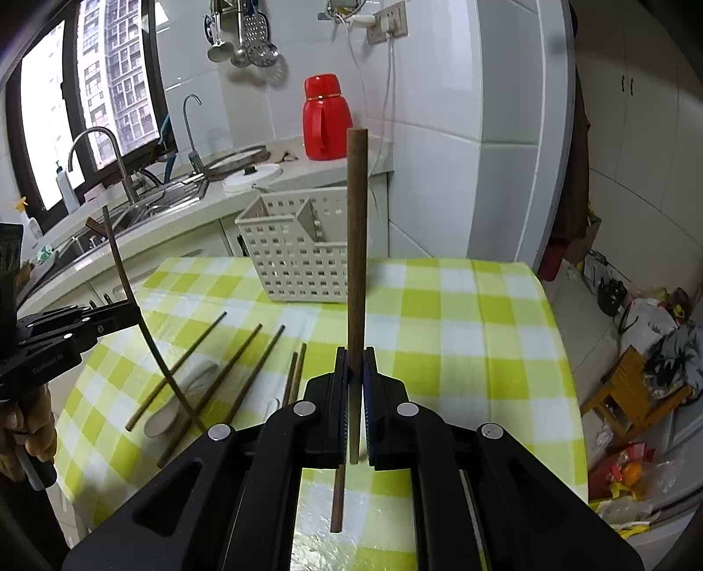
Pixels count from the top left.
- Tell which is farther away: point (451,112) or point (380,217). Use a full sentence.
- Comparing point (451,112) with point (380,217), the object at greater depth is point (380,217).
- Tell which is farther away: point (396,239) or point (212,220). Use a full sentence.
- Comparing point (396,239) with point (212,220), the object at greater depth is point (396,239).
- Tell which is farther away: point (245,127) or point (303,192). Use a full sentence.
- Comparing point (245,127) with point (303,192), the object at greater depth is point (245,127).
- How far from the camera would you say point (223,186) is? Give it in inches. Use a full sentence.
- The depth of point (223,186) is 22.7 inches.
- How far is it from point (451,112) over to point (223,186)? Give it in inches. Use a full sentence.
- Measured in 3D, the distance from point (451,112) to point (223,186) is 21.0 inches.
